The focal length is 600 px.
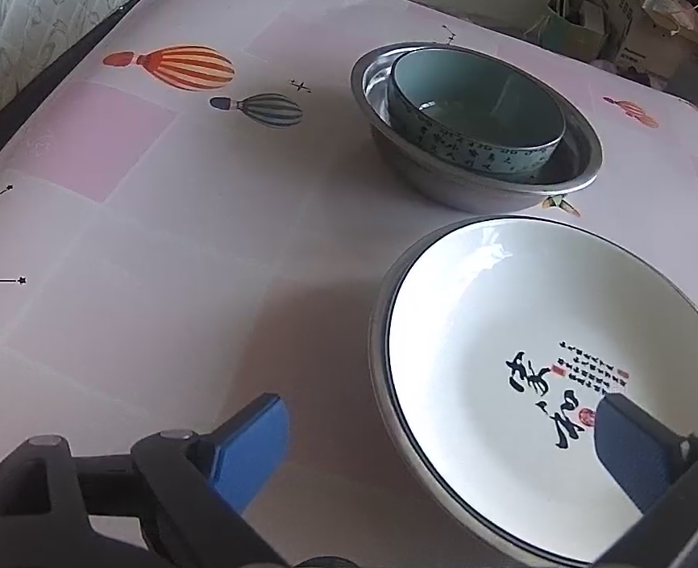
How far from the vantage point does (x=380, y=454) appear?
24.6 centimetres

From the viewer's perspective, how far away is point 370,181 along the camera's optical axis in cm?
36.6

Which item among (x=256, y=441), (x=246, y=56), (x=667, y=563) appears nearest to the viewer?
(x=667, y=563)

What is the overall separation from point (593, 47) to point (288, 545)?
1625 mm

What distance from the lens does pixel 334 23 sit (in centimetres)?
51.4

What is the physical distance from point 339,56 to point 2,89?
0.470 m

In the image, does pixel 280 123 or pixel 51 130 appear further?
pixel 280 123

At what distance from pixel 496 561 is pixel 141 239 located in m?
0.225

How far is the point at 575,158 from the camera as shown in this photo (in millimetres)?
357

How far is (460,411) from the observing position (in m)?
0.252

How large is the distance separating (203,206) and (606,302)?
0.736 ft

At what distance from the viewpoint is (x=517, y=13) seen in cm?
176.9

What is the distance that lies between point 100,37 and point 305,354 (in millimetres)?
822

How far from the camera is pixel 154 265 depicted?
0.287 meters

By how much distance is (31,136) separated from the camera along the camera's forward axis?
326 mm

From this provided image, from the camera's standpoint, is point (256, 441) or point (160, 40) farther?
point (160, 40)

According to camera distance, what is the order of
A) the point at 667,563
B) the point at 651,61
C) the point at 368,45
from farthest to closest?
the point at 651,61 → the point at 368,45 → the point at 667,563

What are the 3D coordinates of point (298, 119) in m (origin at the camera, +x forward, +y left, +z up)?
(0.396, 0.036, 0.110)

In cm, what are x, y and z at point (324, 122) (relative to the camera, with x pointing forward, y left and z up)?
(40.2, 1.8, 11.0)

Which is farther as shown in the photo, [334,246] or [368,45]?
[368,45]

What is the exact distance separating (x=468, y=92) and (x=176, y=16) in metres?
0.253

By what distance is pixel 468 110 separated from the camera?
1.270ft

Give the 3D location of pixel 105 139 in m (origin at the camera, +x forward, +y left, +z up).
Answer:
(0.337, 0.150, 0.085)
